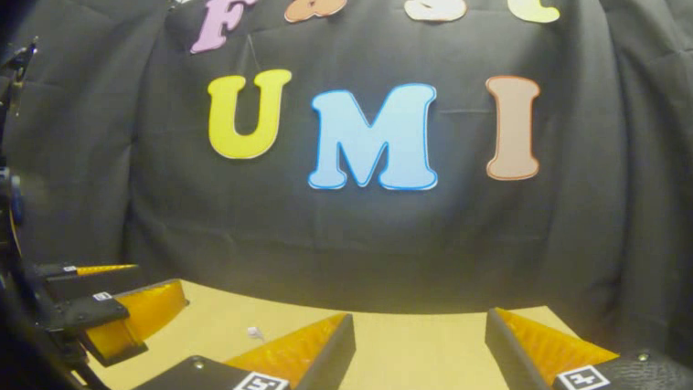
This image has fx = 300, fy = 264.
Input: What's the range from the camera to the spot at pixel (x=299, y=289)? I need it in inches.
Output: approximately 32.5 inches
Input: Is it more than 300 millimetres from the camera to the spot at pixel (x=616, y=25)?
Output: yes
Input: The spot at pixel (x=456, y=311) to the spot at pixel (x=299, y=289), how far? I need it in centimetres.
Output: approximately 45.0 centimetres
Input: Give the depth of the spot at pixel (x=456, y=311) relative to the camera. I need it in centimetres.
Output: approximately 68.8 centimetres
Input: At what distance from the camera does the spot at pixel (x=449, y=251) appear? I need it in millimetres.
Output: approximately 683 millimetres
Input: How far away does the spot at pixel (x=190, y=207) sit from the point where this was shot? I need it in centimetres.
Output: approximately 92.5 centimetres
